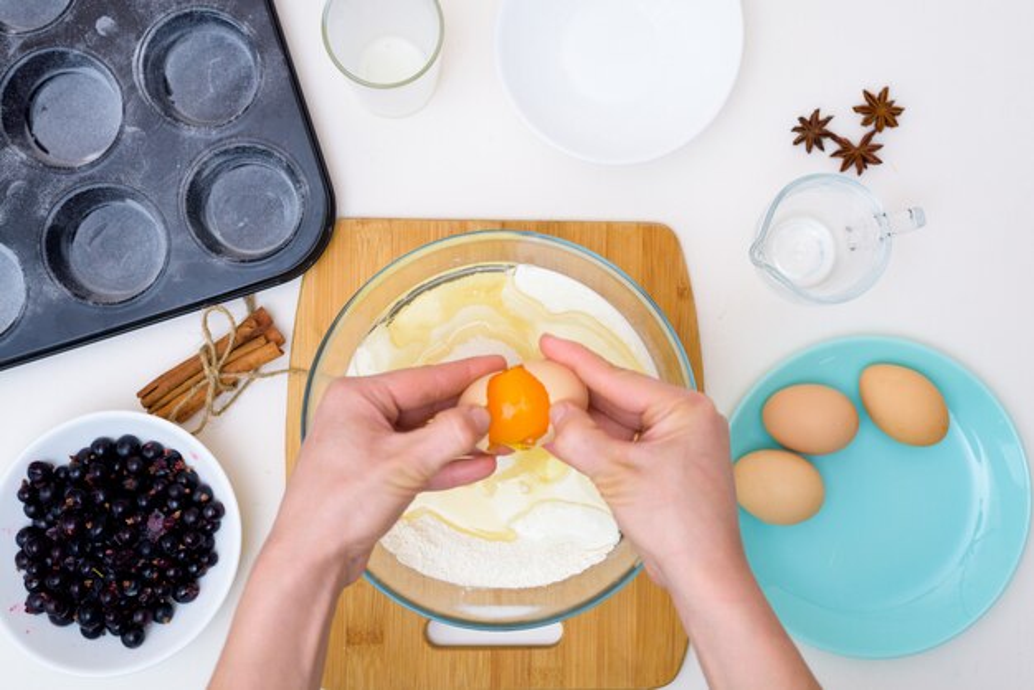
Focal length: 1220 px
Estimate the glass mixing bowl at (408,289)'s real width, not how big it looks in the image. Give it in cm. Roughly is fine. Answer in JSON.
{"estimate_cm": 22}

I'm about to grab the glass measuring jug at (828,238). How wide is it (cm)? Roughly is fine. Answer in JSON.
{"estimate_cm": 11}

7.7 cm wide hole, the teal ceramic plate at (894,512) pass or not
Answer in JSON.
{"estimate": false}

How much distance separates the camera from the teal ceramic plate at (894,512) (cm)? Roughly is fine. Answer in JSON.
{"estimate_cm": 72}

